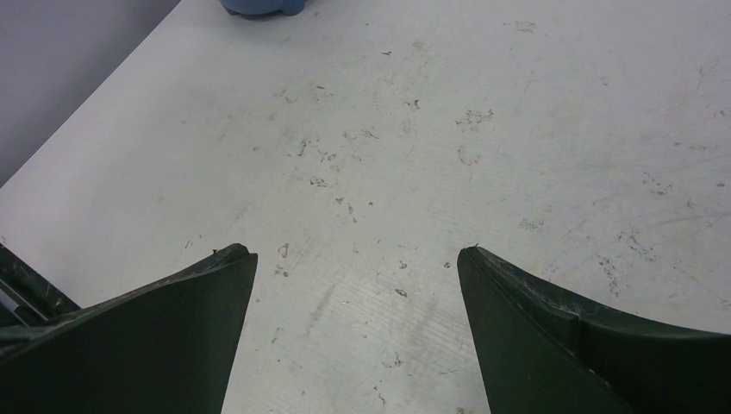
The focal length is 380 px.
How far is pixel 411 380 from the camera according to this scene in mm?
277

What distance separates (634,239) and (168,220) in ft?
1.47

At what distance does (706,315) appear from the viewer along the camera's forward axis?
25.0cm

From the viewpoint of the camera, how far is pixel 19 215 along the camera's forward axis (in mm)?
493

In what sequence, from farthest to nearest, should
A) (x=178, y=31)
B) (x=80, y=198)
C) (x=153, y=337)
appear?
1. (x=178, y=31)
2. (x=80, y=198)
3. (x=153, y=337)

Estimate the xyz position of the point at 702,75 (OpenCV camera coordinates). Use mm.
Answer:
(309, -119, 337)

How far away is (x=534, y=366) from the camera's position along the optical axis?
0.09 m

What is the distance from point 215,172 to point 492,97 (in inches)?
12.57

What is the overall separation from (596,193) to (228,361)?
12.22 inches

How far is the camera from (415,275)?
1.035ft

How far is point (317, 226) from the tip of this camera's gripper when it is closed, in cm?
21.8

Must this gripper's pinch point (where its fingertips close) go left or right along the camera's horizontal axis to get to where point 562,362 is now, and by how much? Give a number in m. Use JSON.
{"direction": "right", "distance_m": 0.043}

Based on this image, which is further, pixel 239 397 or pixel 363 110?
pixel 363 110

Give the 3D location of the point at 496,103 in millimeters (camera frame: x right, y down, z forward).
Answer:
(136, -105, 381)

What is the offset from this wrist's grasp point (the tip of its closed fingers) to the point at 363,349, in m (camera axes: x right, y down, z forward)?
(0.003, 0.096, 0.147)

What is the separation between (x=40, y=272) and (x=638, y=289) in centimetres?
59.8

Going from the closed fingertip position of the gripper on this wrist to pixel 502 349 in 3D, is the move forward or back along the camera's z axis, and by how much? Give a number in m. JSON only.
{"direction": "back", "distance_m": 0.044}

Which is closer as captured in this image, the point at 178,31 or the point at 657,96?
the point at 657,96

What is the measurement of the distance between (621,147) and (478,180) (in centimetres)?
12.4

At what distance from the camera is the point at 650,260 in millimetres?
275

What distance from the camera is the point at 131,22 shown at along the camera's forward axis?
64.8cm

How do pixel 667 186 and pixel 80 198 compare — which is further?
pixel 80 198

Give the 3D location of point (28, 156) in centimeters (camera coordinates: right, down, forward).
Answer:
(-52.4, -7.8, 57.8)

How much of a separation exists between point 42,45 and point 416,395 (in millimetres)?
704

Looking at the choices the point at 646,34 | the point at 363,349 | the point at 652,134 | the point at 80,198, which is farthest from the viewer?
the point at 80,198

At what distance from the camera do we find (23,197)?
0.51 m

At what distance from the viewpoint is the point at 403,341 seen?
0.958ft
